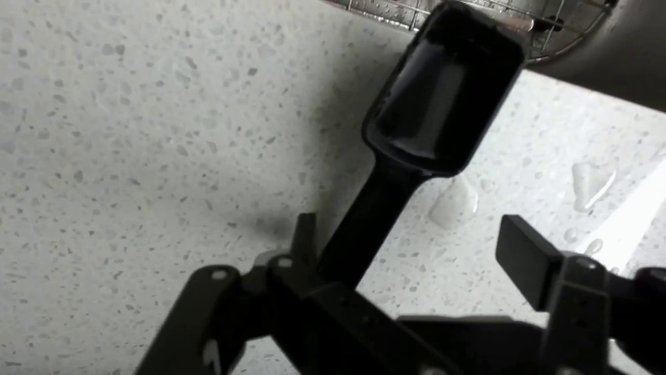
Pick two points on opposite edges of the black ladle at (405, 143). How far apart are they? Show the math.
Real size ≈ 4.1 cm
Endpoints: (363, 119), (458, 174)
Size in pixels = √((458 − 363)² + (174 − 119)²) = 110 px
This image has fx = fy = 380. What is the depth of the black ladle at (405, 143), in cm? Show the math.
Distance from the camera = focal length × real size / size in pixels = 380 × 4.1 / 110 = 14.2 cm
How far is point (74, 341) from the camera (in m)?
0.17
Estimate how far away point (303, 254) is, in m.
0.13
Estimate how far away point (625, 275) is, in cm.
21.0
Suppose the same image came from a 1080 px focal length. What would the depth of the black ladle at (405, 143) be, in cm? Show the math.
Distance from the camera = focal length × real size / size in pixels = 1080 × 4.1 / 110 = 40.3 cm
